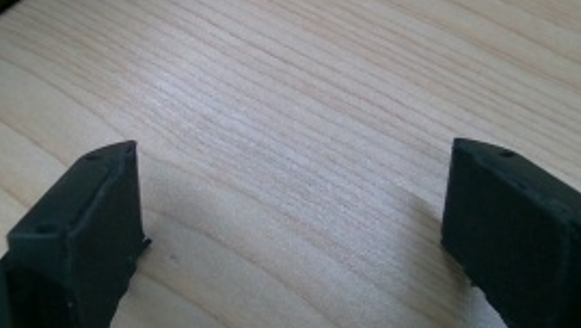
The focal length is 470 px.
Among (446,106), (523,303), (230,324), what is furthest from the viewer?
(446,106)

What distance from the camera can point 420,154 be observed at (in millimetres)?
118

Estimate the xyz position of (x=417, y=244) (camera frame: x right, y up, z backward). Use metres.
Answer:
(0.028, -0.018, -0.107)

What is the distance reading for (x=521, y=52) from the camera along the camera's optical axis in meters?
0.135

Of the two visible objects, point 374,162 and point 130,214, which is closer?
point 130,214

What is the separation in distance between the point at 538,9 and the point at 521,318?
0.105 metres

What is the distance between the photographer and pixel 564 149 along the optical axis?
0.397 feet

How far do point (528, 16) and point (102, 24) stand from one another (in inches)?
4.91

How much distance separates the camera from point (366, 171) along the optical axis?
11.4 cm

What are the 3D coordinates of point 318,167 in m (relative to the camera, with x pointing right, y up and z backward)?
(0.006, -0.001, -0.114)

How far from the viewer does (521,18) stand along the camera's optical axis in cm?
14.1

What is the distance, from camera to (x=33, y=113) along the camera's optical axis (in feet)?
0.378

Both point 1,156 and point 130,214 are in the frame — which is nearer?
point 130,214

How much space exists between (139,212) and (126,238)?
1.3cm

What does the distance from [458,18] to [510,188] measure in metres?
0.082

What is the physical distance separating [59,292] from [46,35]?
95 mm

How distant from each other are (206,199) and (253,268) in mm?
19

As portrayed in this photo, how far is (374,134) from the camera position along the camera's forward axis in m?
0.119

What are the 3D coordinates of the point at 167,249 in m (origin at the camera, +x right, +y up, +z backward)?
(-0.027, -0.019, -0.102)

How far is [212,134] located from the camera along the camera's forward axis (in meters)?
0.116

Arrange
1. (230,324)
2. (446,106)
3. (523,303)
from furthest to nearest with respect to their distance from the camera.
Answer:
(446,106) > (230,324) > (523,303)

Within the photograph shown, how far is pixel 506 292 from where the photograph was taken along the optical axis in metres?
0.077
